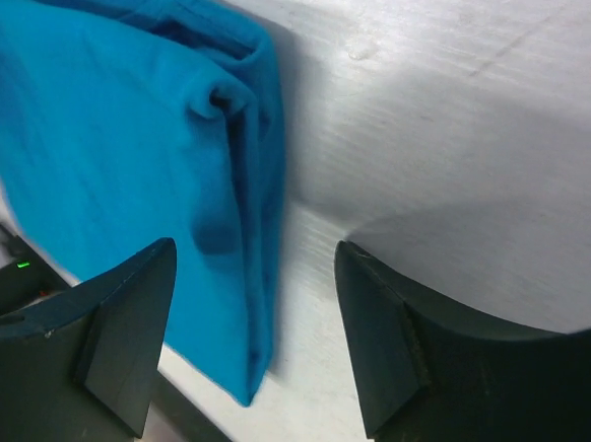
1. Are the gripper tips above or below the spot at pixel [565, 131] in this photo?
Below.
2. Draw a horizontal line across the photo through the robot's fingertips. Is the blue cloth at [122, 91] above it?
Yes.
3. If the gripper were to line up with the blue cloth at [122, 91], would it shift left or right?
Left.
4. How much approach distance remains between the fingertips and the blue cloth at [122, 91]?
48 millimetres.
